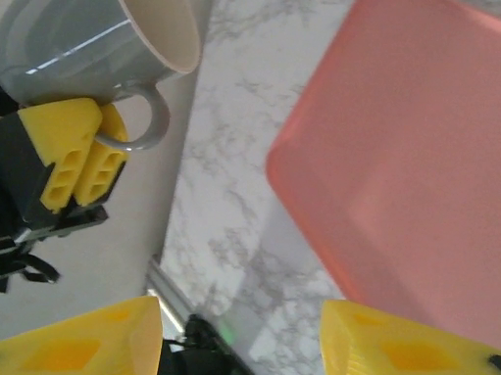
### When the mug is moved to the tray at column 435, row 155, does it go right or left in the photo?
right

### On screen, relative to the mug, is the tray at column 435, row 155 up or down?
down

### Can you tell me whether moving the gripper 35 centimeters forward would bring its fingertips beyond the tray at column 435, row 155?
yes

